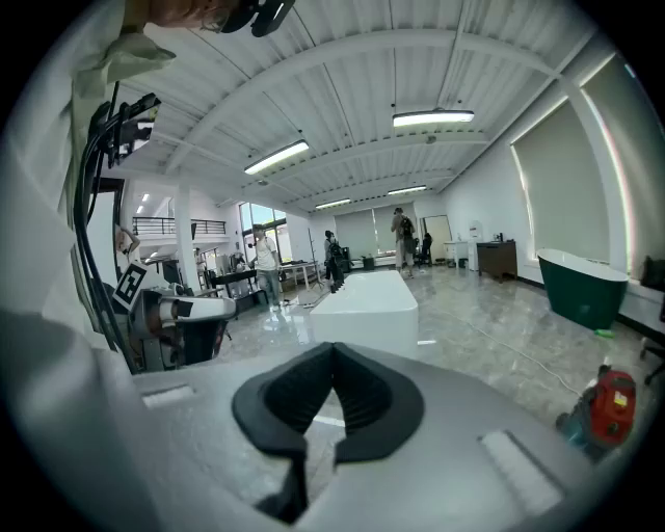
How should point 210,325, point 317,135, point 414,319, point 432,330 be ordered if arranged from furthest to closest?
point 317,135
point 432,330
point 414,319
point 210,325

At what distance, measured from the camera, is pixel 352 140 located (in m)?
2.280

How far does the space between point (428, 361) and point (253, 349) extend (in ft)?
5.894

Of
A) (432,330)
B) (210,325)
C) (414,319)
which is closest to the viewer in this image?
(210,325)

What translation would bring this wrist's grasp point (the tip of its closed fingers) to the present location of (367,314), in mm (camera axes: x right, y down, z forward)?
(216, 253, 832)

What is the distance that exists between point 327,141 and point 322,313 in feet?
9.002

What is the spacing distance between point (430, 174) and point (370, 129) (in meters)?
2.619

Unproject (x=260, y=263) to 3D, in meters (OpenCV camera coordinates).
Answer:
(-1.313, -0.031, 2.654)

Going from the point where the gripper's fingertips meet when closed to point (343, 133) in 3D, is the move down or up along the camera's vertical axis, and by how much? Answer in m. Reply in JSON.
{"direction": "up", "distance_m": 2.181}

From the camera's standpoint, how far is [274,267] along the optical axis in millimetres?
2706

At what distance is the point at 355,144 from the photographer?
2.448 m

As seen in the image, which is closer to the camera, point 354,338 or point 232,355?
point 354,338

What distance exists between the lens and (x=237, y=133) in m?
1.616

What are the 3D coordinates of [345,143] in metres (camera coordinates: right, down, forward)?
(0.210, -2.156, 2.375)

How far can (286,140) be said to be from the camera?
6.805 ft

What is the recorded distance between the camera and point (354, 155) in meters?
2.538

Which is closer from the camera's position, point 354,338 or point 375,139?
point 354,338

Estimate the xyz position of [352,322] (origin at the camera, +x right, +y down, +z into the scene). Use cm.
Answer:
(12.3, 37.1, 97.1)

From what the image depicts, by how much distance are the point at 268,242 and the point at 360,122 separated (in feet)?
8.199

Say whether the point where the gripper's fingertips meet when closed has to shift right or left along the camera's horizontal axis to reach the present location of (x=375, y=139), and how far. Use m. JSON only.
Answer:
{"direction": "right", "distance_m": 0.754}

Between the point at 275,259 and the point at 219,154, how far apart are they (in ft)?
6.798

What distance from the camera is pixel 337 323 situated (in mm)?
1003

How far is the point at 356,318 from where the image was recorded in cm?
96.0

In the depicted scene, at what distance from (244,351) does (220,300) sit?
1.876m

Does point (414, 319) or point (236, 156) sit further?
point (236, 156)

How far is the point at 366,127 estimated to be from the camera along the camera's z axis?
196.8 cm

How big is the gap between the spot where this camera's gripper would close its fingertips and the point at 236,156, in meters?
3.237
